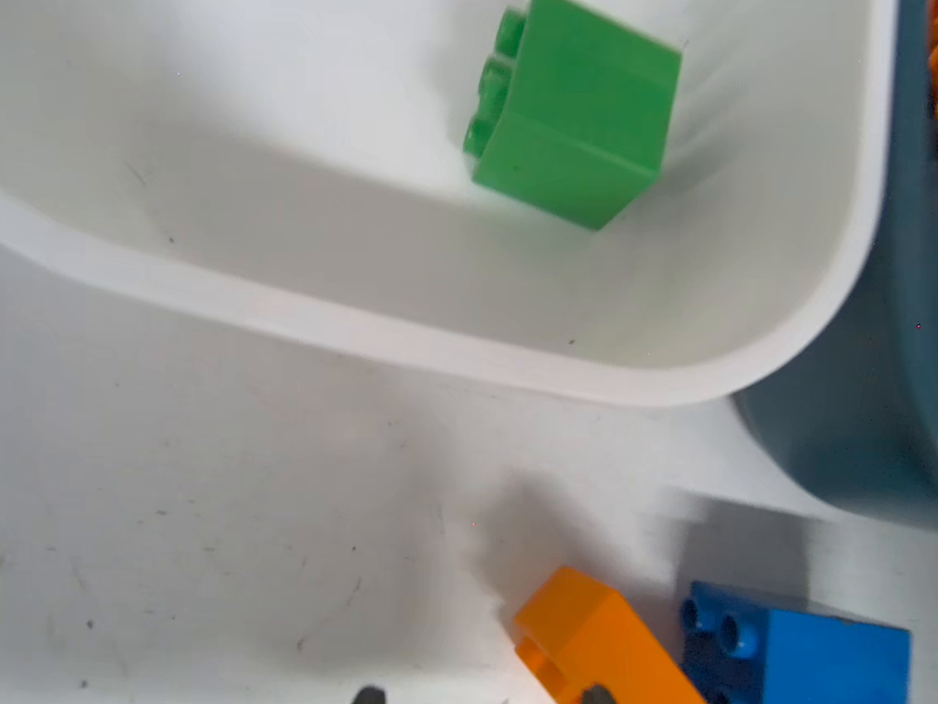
> How about the green lego at column 579, row 81, does it exceed 94 millimetres across? Return JSON.
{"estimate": false}
> How far from the camera would you say the green lego at column 579, row 81 is, in millimeters? Return JSON.
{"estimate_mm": 125}
> How much distance separates the camera from the blue brick at column 806, row 689, in millimeters? Return JSON.
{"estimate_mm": 124}
